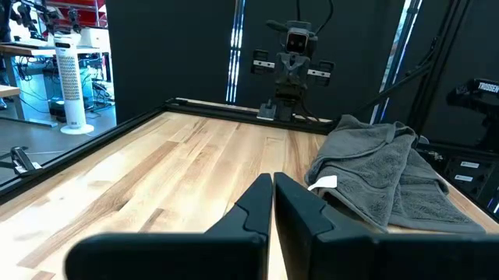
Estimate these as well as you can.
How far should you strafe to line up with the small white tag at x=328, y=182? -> Laterally, the small white tag at x=328, y=182 lies away from the gripper tips by 4.3in to the right.
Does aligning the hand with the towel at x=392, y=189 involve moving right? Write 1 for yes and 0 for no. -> 1
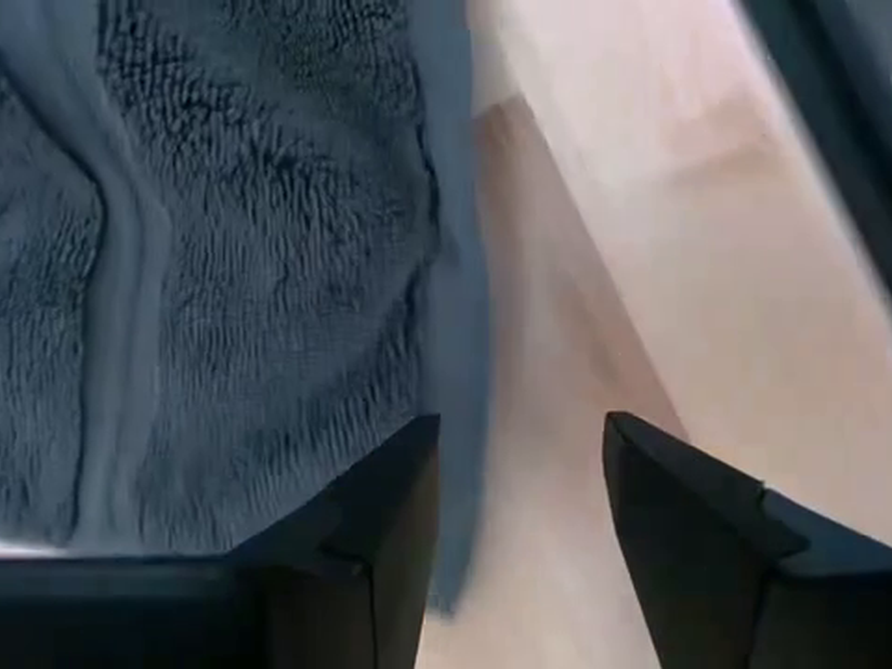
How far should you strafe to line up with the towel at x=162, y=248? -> Laterally, the towel at x=162, y=248 lies away from the gripper tips by 3.7in to the left.
